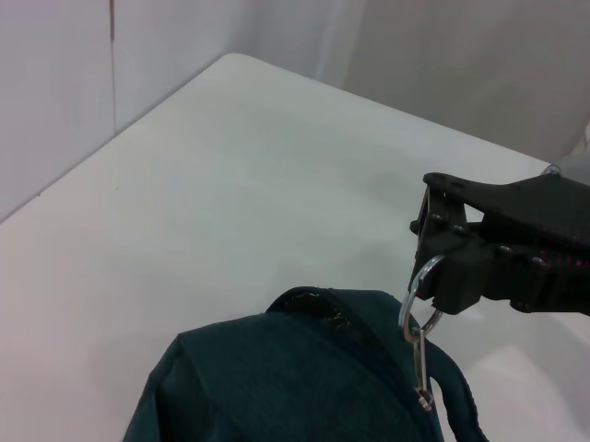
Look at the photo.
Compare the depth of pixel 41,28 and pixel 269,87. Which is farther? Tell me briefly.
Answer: The farther one is pixel 269,87.
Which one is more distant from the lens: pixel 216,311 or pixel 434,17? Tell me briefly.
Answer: pixel 434,17
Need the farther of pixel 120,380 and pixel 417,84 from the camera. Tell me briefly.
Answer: Pixel 417,84 is deeper.
